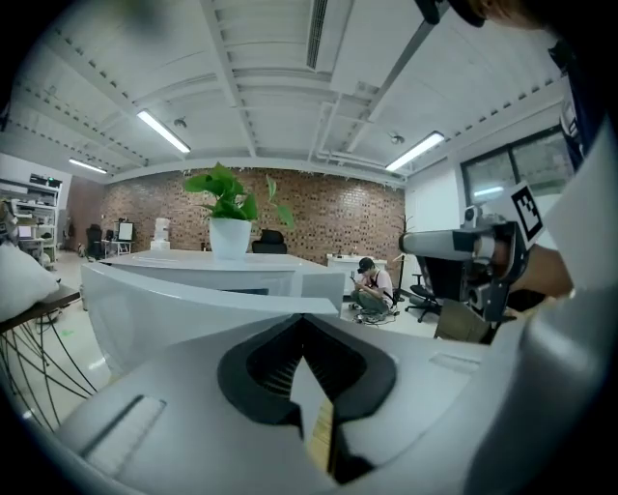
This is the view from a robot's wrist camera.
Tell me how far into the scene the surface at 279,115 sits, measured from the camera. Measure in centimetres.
174.5cm
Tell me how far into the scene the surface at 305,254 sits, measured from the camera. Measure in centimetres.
280.1cm
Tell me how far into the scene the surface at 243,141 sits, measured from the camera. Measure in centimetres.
230.1cm
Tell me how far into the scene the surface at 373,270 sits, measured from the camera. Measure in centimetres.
223.1cm
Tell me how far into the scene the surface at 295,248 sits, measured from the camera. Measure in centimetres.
275.8cm
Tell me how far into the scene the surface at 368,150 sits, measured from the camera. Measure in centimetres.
236.7cm
